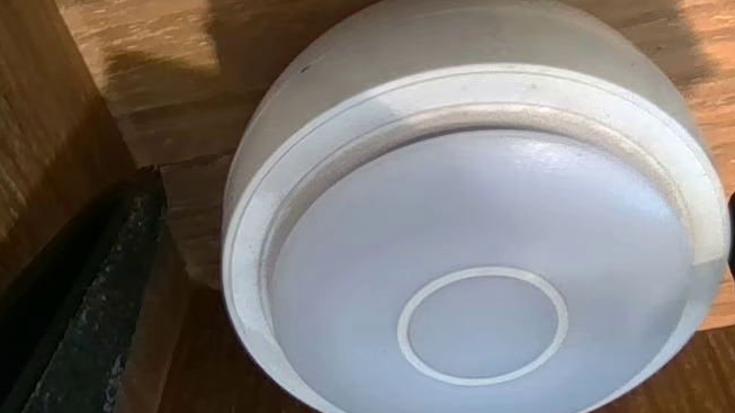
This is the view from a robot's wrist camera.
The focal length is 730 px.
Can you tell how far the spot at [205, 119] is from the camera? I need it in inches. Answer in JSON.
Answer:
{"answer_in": 6.2}
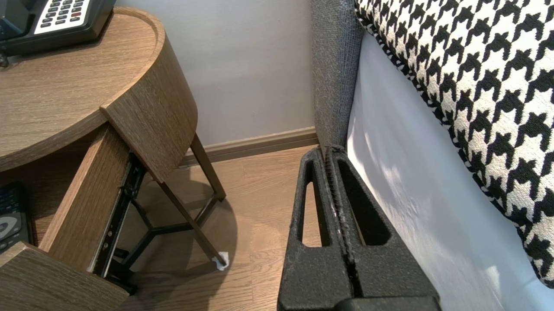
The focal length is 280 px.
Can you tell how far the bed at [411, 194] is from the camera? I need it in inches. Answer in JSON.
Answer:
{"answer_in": 12.4}
